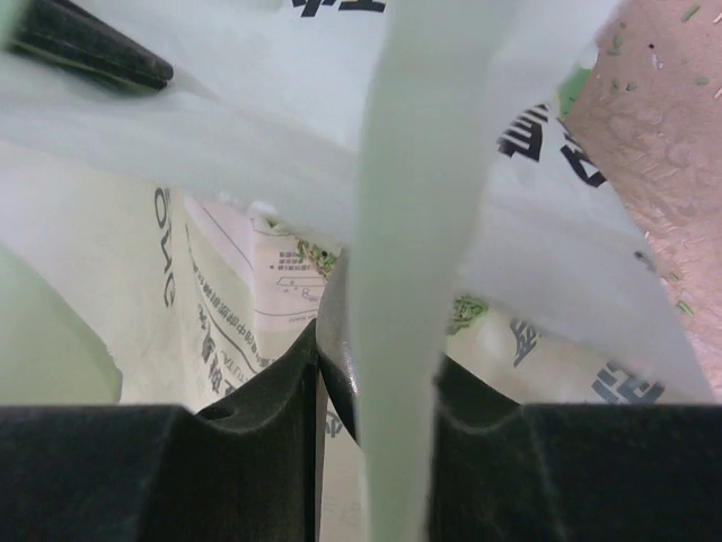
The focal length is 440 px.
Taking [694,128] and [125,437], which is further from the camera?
[694,128]

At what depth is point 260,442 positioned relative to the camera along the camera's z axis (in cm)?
5.1

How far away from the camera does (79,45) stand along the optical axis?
67 mm

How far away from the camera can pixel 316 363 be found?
0.108m

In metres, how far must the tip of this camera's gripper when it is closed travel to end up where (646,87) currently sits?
0.170

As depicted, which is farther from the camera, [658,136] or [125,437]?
[658,136]

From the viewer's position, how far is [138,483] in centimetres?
3.2

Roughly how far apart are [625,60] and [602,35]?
0.015 metres

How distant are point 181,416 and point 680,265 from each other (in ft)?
0.788

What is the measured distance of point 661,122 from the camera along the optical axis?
199mm

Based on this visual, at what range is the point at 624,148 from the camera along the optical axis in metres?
0.209

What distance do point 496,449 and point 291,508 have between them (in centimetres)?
4.1

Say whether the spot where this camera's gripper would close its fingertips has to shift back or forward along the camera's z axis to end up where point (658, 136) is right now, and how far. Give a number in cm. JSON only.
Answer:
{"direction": "forward", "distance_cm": 5.1}

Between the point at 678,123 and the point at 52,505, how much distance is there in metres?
0.246

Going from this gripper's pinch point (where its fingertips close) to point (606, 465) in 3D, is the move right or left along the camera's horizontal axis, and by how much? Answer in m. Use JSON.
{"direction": "right", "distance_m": 0.018}

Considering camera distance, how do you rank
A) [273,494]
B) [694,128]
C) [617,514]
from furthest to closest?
1. [694,128]
2. [273,494]
3. [617,514]

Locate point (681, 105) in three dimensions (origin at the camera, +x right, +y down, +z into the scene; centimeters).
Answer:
(13.9, -7.6, 19.4)

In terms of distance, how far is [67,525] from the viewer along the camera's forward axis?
30mm

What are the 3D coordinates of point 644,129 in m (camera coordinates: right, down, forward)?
(0.128, -0.068, 0.203)

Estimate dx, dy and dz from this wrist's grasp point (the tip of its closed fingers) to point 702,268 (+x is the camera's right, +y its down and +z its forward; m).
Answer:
(0.159, -0.020, 0.057)

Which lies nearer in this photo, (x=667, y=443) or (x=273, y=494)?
(x=667, y=443)

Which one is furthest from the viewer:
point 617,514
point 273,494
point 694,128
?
point 694,128

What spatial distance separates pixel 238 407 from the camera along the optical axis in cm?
7.6

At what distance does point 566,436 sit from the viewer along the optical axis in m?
0.033

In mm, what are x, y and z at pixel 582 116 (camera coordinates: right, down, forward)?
(104, -78, 213)

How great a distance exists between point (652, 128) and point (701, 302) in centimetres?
8.6
